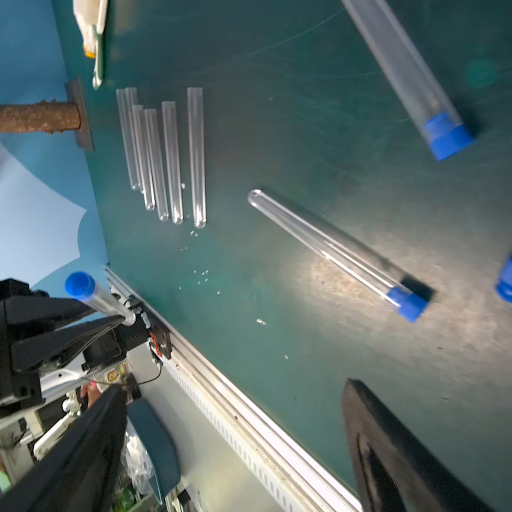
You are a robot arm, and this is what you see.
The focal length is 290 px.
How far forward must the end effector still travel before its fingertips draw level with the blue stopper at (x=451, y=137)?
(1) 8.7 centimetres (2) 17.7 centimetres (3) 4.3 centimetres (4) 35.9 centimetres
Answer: (1)
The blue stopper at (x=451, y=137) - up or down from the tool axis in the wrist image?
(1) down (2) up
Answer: (2)
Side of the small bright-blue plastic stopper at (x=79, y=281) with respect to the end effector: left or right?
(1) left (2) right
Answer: (1)
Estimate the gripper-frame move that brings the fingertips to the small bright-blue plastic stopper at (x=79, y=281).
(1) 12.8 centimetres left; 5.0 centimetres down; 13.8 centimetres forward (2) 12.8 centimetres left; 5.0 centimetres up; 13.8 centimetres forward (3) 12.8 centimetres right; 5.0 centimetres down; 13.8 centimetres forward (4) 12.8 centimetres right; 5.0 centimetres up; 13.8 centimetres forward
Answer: (1)
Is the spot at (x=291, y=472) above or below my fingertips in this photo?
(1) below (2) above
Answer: (1)
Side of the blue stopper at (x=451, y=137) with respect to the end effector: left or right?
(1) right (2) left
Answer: (1)
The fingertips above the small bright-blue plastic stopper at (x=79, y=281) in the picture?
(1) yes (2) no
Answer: (2)
